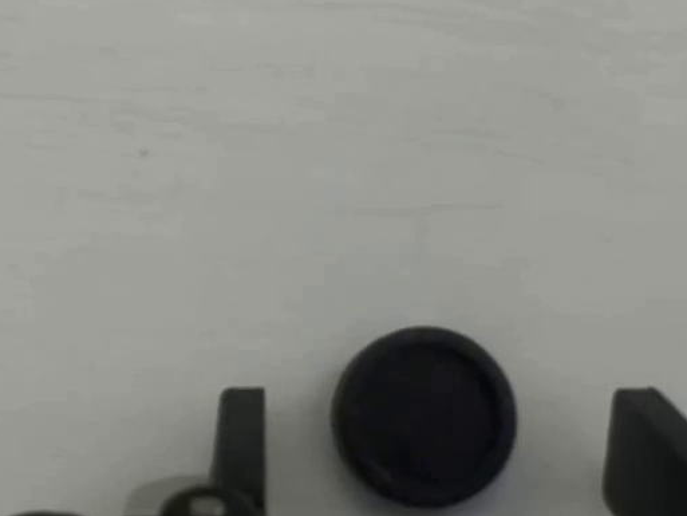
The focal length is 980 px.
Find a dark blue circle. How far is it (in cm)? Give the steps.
Position in the image: (426, 418)
Edges: (331, 417), (516, 417)
Size in the image = 516 - 331 = 185 px
Actual size: about 3.2 cm
Distance from the camera = focal length * actual size / size in the image = 980 * 3.2 / 185 = 17.0 cm
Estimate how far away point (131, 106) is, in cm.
17.9
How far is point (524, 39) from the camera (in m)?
0.19
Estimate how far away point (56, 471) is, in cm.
16.8
